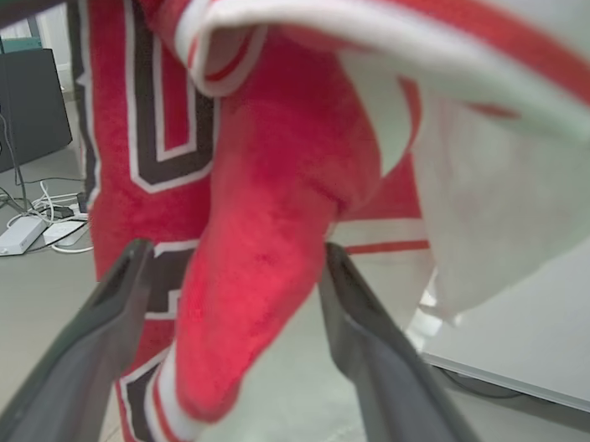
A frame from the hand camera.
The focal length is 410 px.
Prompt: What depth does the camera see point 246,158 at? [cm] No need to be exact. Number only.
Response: 7

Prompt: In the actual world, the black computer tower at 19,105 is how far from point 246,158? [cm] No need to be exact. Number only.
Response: 204

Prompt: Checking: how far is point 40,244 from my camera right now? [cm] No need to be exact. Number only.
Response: 111

